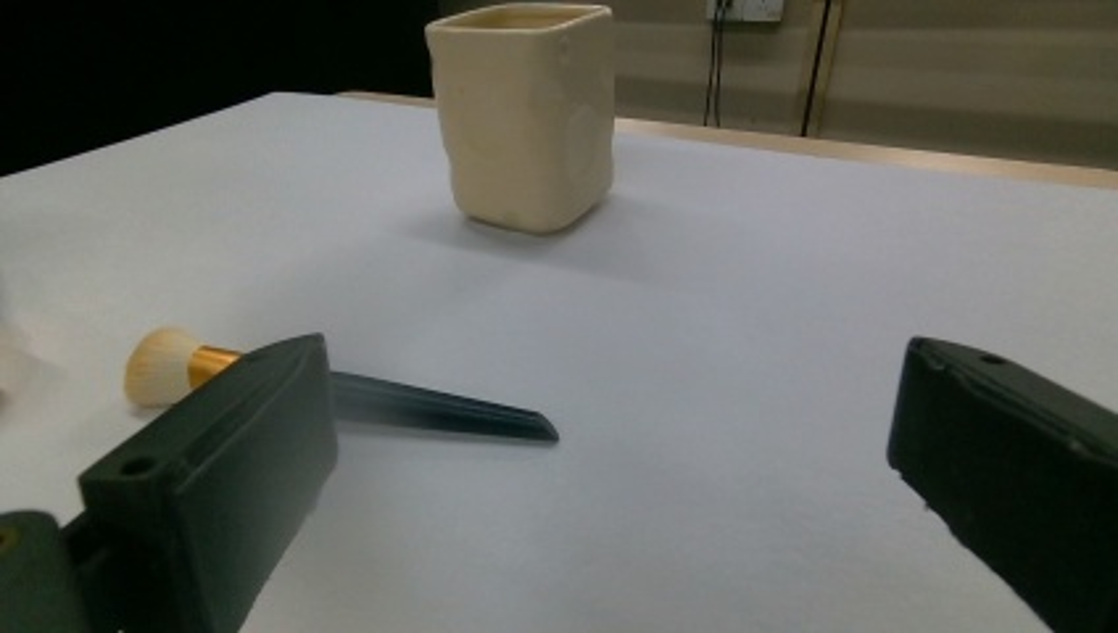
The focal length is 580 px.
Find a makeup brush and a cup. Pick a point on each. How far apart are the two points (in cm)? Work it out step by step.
Makeup brush: pixel (172, 362), depth ≈ 21.7 cm
Cup: pixel (523, 56), depth ≈ 26.6 cm
Gap across the image ≈ 19.1 cm
Depth gap = 26.6 − 21.7 = 4.9 cm
Distance = √(gap across the image² + depth gap²) = √(19.1² + 4.9²) = 19.7 cm
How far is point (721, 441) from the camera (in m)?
0.20
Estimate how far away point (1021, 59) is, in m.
1.14
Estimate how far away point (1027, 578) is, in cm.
6.4
